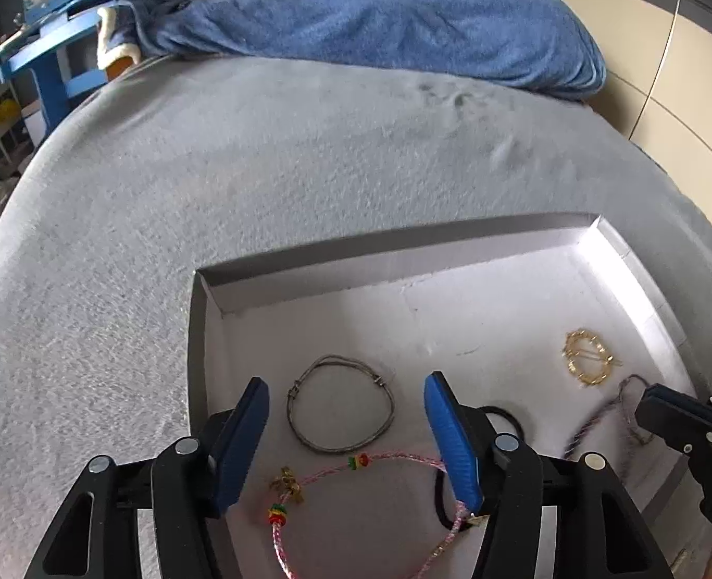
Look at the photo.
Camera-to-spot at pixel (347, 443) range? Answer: About 12.7cm.
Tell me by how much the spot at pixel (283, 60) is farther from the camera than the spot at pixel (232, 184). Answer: About 30.3cm.
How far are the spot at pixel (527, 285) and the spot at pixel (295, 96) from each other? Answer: About 37.3cm.
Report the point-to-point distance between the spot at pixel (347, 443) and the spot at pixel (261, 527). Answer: About 5.3cm.
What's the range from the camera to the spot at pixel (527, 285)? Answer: About 19.3cm.
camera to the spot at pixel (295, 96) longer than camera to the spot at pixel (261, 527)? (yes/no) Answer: Yes.
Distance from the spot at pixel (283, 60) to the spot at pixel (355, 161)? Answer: About 48.1cm.
